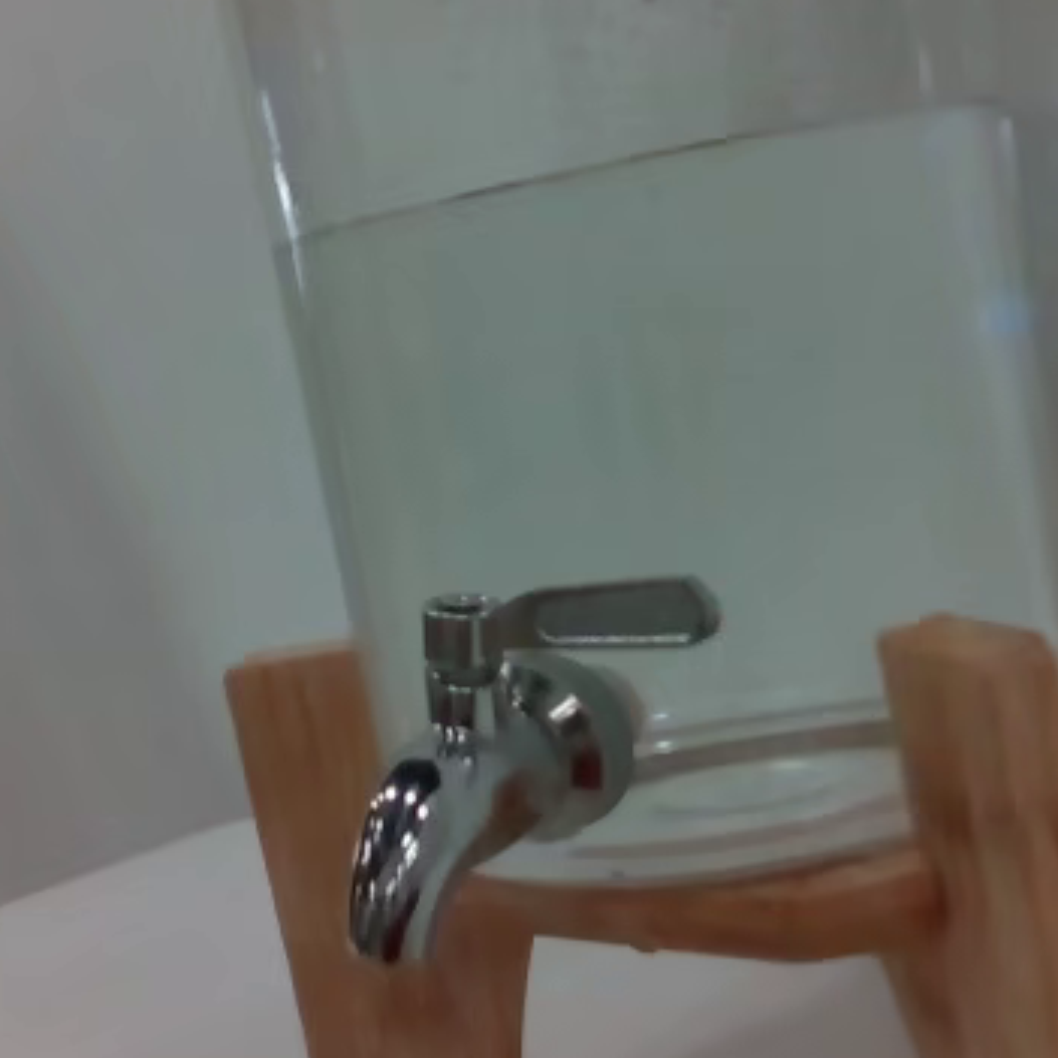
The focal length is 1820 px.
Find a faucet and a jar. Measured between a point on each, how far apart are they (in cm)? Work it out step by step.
Faucet: pixel (468, 791), depth ~ 30.9 cm
Jar: pixel (637, 161), depth ~ 31.9 cm
Offset across the image ~ 11.2 cm
Depth offset = 31.9 - 30.9 = 1.0 cm
Straight-line distance = sqrt(offset across the image**2 + depth offset**2) = sqrt(11.2**2 + 1.0**2) = 11.2 cm
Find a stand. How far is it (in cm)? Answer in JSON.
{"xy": [987, 914], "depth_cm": 30.6}
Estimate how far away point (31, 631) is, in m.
0.970
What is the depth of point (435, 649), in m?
0.317
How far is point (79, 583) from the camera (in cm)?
92.4
